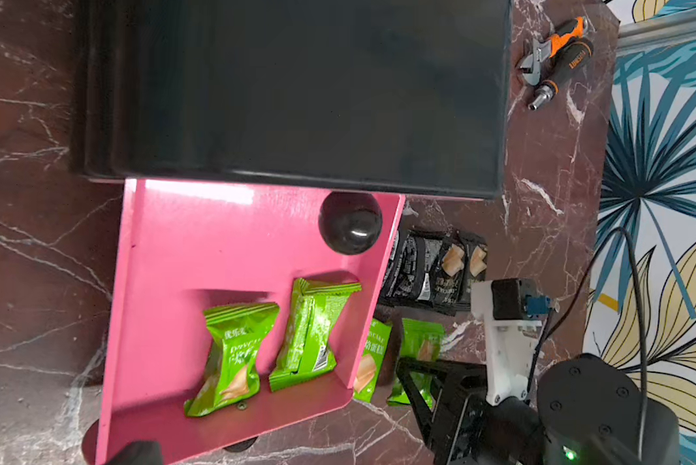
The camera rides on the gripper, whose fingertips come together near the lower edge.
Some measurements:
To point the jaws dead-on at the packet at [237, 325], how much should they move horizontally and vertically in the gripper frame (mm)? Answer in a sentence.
In gripper coordinates, pointing the fingers straight at the packet at [237, 325] calls for a shift of 79 millimetres to the left and 91 millimetres down.
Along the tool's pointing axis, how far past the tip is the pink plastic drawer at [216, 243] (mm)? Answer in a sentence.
In the pointing direction, the distance still to close between the jaws and the pink plastic drawer at [216, 243] is 163 millimetres.
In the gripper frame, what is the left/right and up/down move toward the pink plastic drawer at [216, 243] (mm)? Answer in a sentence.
The in-plane displacement from the gripper axis to the pink plastic drawer at [216, 243] amounts to 91 millimetres to the left and 48 millimetres down.
